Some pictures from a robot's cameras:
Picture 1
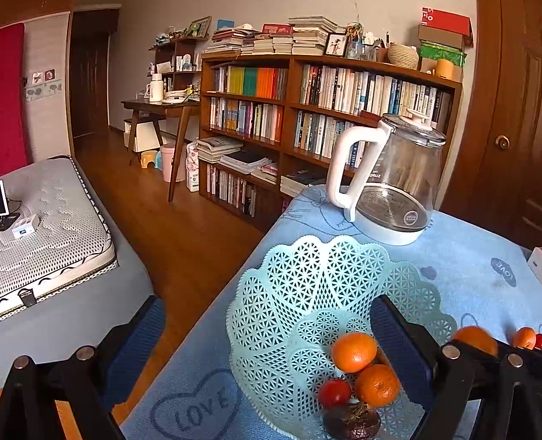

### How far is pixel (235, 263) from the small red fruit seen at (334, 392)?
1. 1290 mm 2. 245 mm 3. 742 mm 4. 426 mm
1

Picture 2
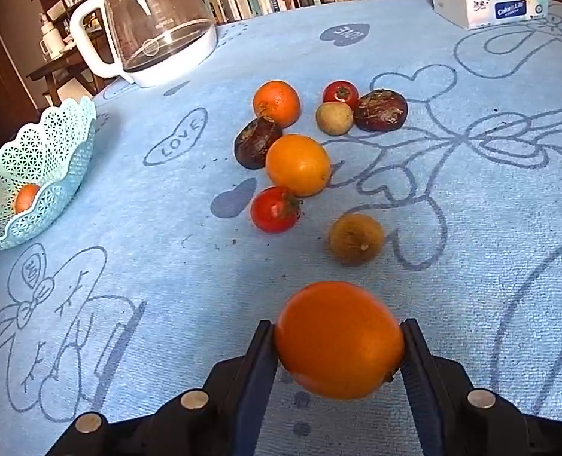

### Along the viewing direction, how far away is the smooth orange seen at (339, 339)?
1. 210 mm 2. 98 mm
2

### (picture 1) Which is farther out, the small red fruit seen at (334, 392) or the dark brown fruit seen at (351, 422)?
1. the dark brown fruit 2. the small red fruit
2

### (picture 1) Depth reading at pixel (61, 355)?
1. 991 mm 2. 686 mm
2

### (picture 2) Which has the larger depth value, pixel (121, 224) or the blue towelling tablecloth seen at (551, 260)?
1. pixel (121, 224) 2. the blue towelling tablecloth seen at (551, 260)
1

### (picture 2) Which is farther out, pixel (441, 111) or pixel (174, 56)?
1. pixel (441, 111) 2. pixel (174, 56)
2

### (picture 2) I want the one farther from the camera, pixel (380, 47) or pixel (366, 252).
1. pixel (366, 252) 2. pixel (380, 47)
2

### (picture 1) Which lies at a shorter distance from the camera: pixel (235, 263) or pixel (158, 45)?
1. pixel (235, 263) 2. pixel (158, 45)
1

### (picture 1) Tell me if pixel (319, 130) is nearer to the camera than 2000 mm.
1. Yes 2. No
1

